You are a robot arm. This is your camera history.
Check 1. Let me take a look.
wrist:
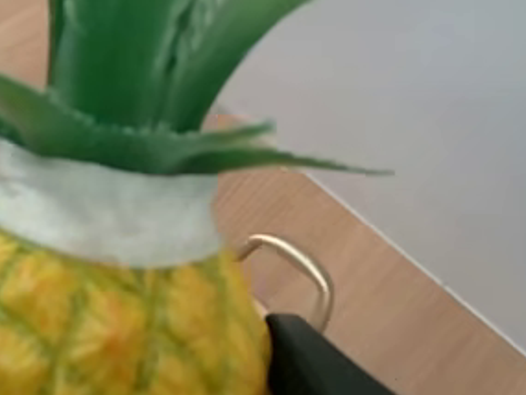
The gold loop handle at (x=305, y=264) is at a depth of 13 in.
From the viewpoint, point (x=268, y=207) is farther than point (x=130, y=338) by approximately 14 in.
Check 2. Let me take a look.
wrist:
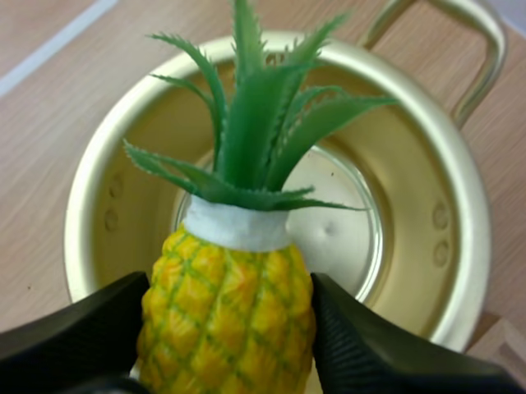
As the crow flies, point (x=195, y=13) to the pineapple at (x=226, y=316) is 9 in.
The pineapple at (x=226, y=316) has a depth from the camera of 3 in.
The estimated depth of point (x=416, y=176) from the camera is 6 in.
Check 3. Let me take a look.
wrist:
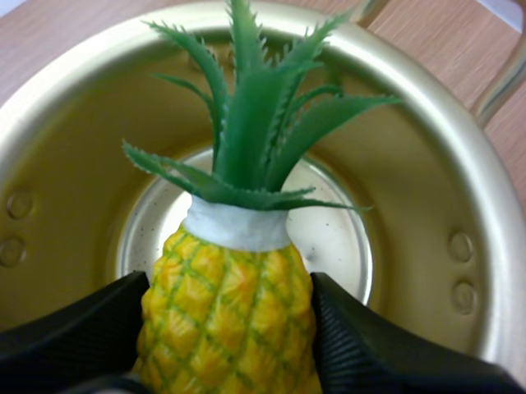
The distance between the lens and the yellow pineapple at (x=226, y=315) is 3 in.
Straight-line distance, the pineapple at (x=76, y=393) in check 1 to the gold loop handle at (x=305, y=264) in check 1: 10 in.
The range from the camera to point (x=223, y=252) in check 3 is 4 in.
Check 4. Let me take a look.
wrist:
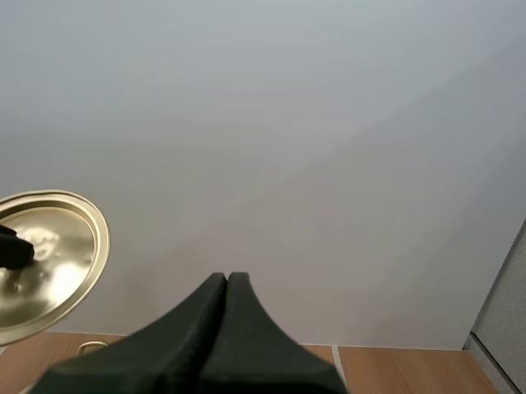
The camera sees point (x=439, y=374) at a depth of 23 in.
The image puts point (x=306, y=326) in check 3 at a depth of 4 in.
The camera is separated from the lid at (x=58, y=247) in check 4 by 13 in.
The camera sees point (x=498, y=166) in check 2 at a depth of 7 in.
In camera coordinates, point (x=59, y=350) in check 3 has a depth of 3 in.
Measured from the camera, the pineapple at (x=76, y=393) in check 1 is 3 in away.
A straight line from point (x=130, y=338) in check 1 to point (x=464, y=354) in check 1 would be 14 in long.
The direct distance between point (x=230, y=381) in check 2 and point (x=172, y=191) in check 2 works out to 5 in.
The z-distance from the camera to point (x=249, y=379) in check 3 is 3 in.
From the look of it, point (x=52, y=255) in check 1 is 4 in from the camera.
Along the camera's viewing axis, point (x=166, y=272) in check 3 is 4 in out.
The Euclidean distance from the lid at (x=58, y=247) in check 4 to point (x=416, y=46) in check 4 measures 19 in.
